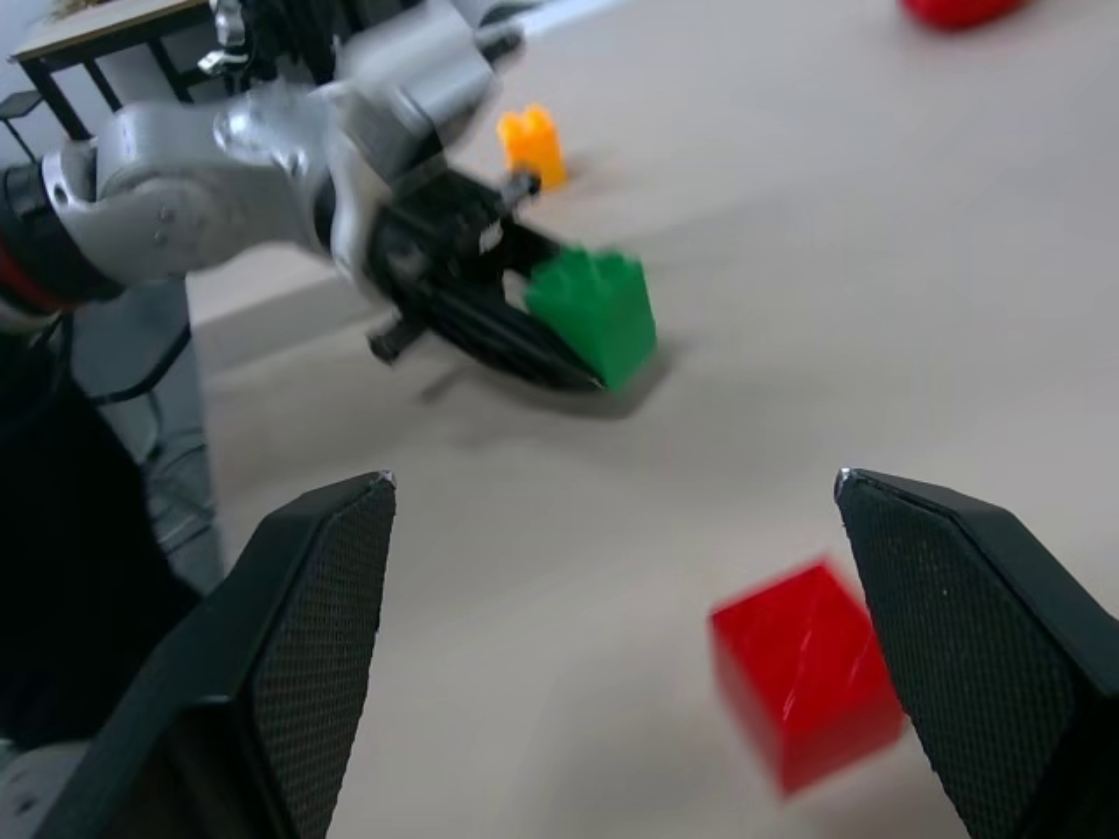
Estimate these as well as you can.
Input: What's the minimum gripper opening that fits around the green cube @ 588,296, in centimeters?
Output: roughly 5.0 centimeters
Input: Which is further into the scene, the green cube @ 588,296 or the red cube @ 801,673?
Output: the green cube
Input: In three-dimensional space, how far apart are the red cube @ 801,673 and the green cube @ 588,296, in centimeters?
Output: roughly 14.3 centimeters
